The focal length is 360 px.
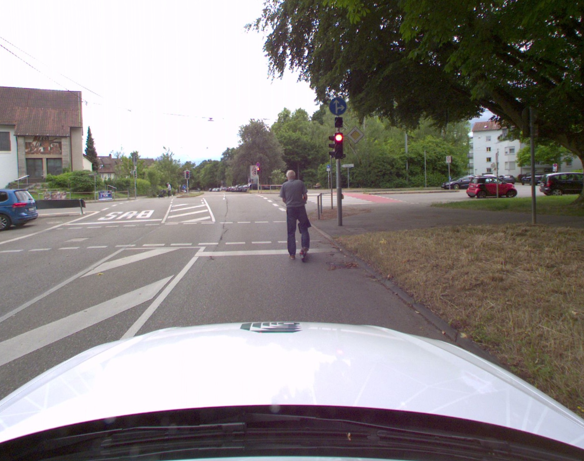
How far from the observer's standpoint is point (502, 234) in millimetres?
7578

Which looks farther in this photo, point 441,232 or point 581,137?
point 581,137

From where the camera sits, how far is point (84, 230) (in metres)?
12.6

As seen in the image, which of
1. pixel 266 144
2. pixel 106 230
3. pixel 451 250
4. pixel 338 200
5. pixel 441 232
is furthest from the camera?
pixel 266 144

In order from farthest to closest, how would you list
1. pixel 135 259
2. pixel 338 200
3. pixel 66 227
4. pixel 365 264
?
pixel 338 200, pixel 66 227, pixel 135 259, pixel 365 264

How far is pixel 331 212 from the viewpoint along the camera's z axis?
17737 mm

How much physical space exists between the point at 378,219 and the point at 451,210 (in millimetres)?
3843

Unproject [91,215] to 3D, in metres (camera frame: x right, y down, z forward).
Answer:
(-10.45, -0.74, 18.20)

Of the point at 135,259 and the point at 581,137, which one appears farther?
the point at 581,137

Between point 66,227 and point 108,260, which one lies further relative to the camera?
point 66,227

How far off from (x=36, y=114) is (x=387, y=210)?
146 feet

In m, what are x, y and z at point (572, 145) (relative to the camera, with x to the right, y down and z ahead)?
(9.44, -2.89, 12.77)

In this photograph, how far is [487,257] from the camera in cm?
577

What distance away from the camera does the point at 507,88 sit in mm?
14532

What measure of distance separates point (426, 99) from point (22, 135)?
4226cm

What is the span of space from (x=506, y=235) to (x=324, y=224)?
20.9 feet

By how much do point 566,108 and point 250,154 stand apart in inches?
1606

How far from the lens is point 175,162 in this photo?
59566 mm

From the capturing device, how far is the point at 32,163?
39.4 metres

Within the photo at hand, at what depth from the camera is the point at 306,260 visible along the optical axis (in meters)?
7.45

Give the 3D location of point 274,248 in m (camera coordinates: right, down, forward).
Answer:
(-0.46, 0.40, 8.84)

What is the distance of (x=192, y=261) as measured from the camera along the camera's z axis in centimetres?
716

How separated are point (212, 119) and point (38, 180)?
25.1m
